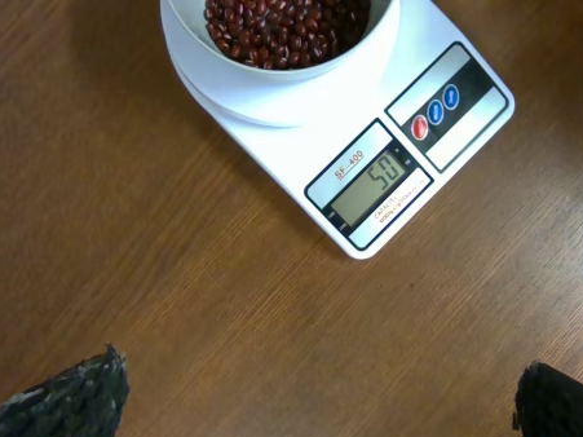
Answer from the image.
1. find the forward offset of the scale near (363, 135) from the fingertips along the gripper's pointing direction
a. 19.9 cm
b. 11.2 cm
a
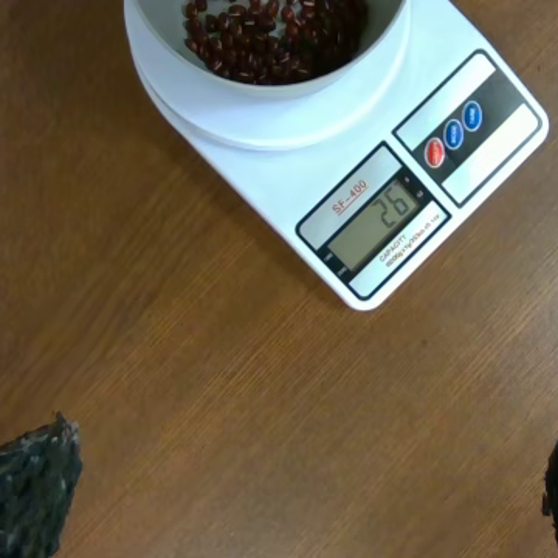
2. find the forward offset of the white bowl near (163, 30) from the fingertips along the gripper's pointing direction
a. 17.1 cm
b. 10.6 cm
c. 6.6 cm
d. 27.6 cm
a
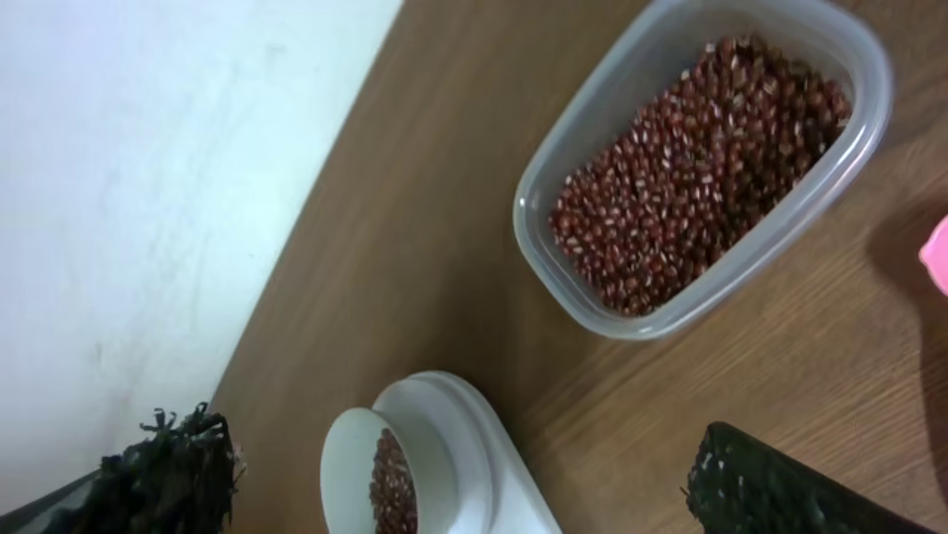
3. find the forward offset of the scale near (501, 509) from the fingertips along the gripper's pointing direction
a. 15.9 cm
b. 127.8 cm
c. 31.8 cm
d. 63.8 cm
a
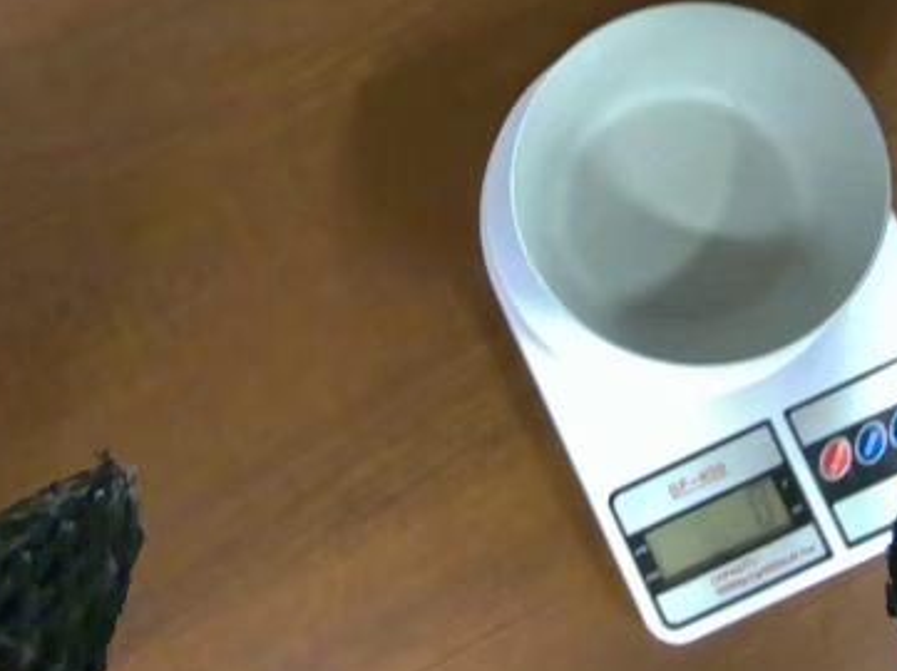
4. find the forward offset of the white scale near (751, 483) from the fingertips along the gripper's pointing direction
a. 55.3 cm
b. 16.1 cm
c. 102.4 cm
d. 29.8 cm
b
